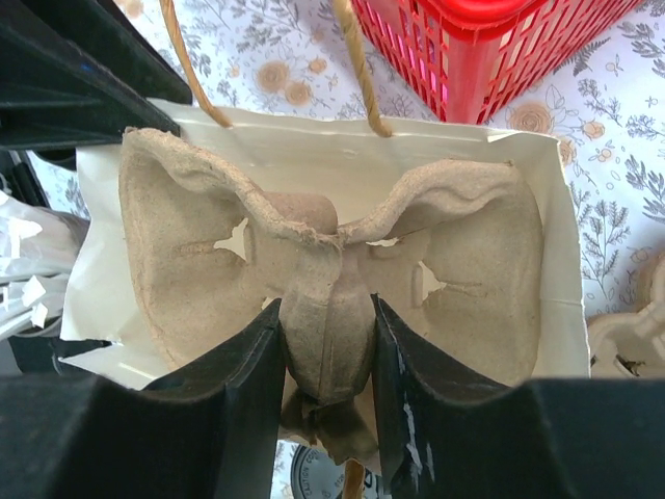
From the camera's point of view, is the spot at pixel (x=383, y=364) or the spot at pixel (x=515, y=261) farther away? The spot at pixel (x=515, y=261).
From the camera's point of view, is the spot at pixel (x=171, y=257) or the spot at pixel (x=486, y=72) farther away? The spot at pixel (x=486, y=72).
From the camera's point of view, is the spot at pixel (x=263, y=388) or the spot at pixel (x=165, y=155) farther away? The spot at pixel (x=165, y=155).
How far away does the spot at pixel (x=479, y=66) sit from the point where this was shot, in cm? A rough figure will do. 26 centimeters.
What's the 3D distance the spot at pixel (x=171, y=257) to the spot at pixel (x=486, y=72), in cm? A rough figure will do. 23 centimeters.
